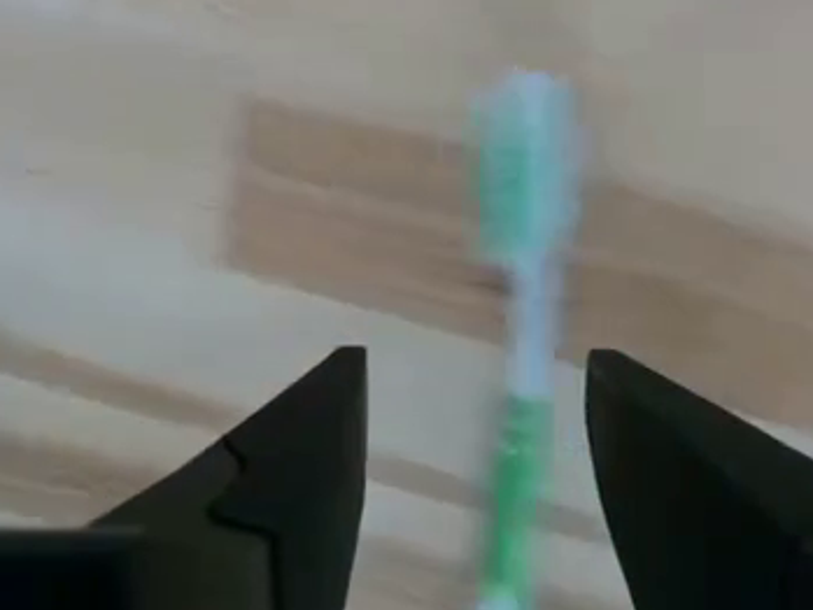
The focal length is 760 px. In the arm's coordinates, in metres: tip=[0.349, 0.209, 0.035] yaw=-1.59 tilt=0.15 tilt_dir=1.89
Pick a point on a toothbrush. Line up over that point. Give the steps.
Toothbrush: pixel (527, 122)
Going straight down, the gripper lands at: (492, 251)
Offset right in the picture ≈ 0.005 m
Offset up in the picture ≈ 0.026 m
Picture right, in the arm's axes = (cos(yaw), sin(yaw)) = (cos(-1.59), sin(-1.59)) = (-0.019, -1.000)
Picture up, in the arm's axes = (-sin(yaw), cos(yaw)) = (1.000, -0.019)
Move = offset right × picture right + offset up × picture up = 0.005 × (-0.019, -1.000) + 0.026 × (1.000, -0.019) = (0.026, -0.005) m
New position = tip + move = (0.349, 0.209) + (0.026, -0.005) = (0.375, 0.204) m
Length of the move = √(0.026² + (-0.005)²) = 0.026 m
Lined up before moving (within 0.02 m)? 0.026 ≥ 0.02, so no
